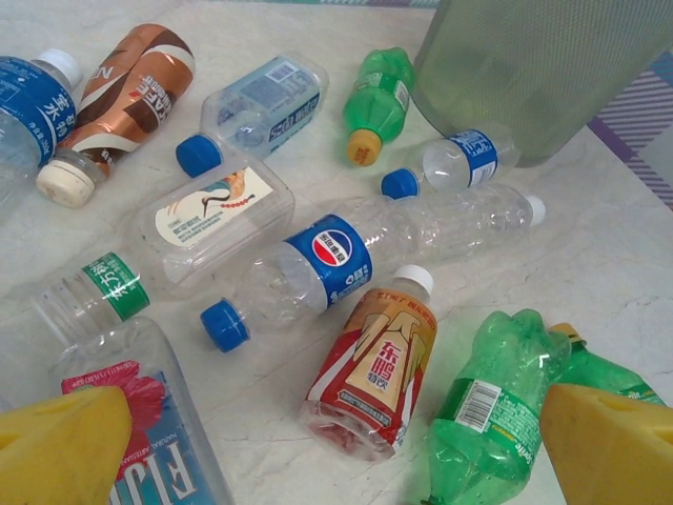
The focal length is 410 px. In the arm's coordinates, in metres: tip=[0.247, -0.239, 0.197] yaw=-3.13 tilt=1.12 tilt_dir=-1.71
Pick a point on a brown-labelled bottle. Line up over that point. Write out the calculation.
Brown-labelled bottle: at (131, 92)
Spot straight below the gripper: (238, 500)
Offset right in the picture ≈ -0.117 m
Offset up in the picture ≈ 0.252 m
Picture right, in the arm's axes = (cos(yaw), sin(yaw)) = (cos(-3.13), sin(-3.13)) = (-1.000, -0.012)
Picture up, in the arm's axes = (-sin(yaw), cos(yaw)) = (0.012, -1.000)
Move = offset right · picture right + offset up · picture up = -0.117 · (-1.000, -0.012) + 0.252 · (0.012, -1.000) = (0.120, -0.251) m
New position = tip + move = (0.247, -0.239) + (0.120, -0.251) = (0.367, -0.490) m
Distance to move = √(0.120² + (-0.251)²) = 0.278 m
Lined up before the move (within 0.02 m)? 0.278 ≥ 0.02, so no
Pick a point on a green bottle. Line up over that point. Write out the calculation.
Green bottle: at (376, 105)
Spot straight below the gripper: (238, 500)
Offset right in the picture ≈ 0.080 m
Offset up in the picture ≈ 0.308 m
Picture right, in the arm's axes = (cos(yaw), sin(yaw)) = (cos(-3.13), sin(-3.13)) = (-1.000, -0.012)
Picture up, in the arm's axes = (-sin(yaw), cos(yaw)) = (0.012, -1.000)
Move = offset right · picture right + offset up · picture up = 0.080 · (-1.000, -0.012) + 0.308 · (0.012, -1.000) = (-0.076, -0.309) m
New position = tip + move = (0.247, -0.239) + (-0.076, -0.309) = (0.171, -0.548) m
Distance to move = √((-0.076)² + (-0.309)²) = 0.318 m
Lined up before the move (within 0.02 m)? 0.318 ≥ 0.02, so no
